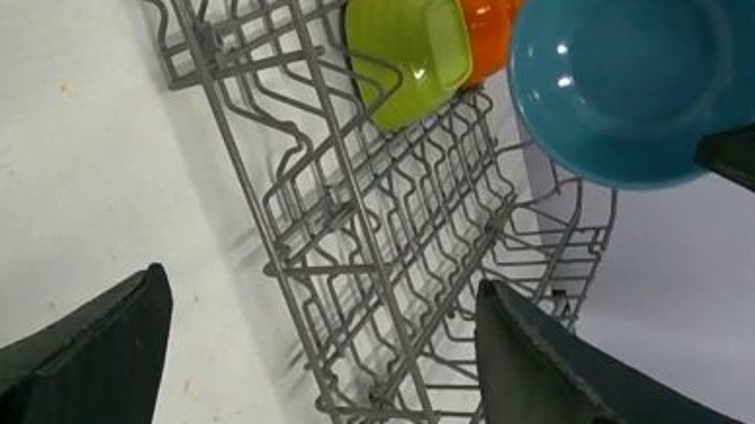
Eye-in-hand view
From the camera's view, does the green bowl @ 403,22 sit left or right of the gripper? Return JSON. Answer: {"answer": "right"}
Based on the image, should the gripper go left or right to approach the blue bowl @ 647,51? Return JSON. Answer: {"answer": "right"}
